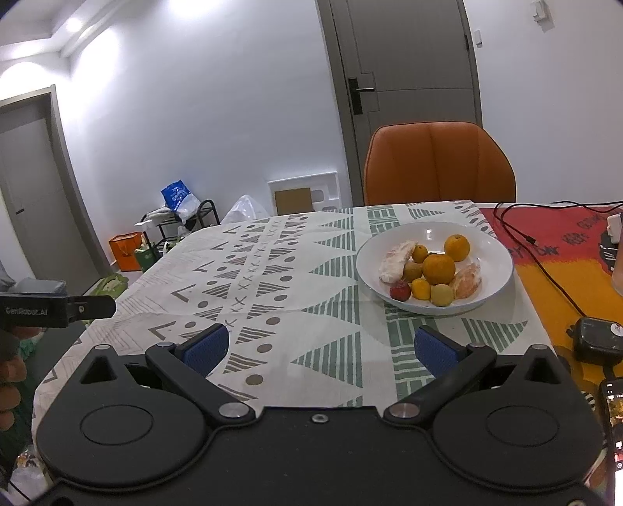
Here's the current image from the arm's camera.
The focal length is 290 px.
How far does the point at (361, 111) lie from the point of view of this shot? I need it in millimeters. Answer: 1573 millimeters
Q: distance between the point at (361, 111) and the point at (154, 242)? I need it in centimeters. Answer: 188.3 centimeters
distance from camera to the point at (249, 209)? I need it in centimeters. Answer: 178.4 centimeters
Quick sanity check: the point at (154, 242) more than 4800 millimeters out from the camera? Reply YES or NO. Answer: NO
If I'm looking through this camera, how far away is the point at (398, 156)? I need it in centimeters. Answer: 78.5 centimeters
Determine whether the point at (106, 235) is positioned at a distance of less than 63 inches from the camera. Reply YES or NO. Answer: NO
